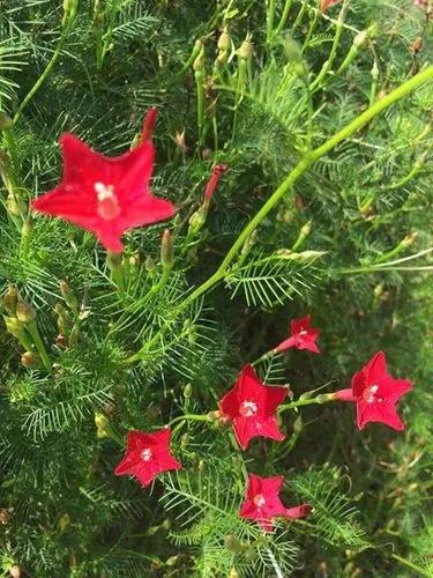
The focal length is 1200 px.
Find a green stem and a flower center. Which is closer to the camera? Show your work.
Green stem: at (44, 73), depth ≈ 25.0 cm
Flower center: at (106, 201), depth ≈ 20.1 cm
Comparison: 20.1 < 25.0
Closer to the camera: flower center
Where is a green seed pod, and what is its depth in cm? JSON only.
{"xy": [166, 250], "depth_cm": 22.6}
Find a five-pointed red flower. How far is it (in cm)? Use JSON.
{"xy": [105, 192], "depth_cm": 20.3}
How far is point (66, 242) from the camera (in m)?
0.269
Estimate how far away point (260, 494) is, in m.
0.259
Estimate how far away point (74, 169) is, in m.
0.205
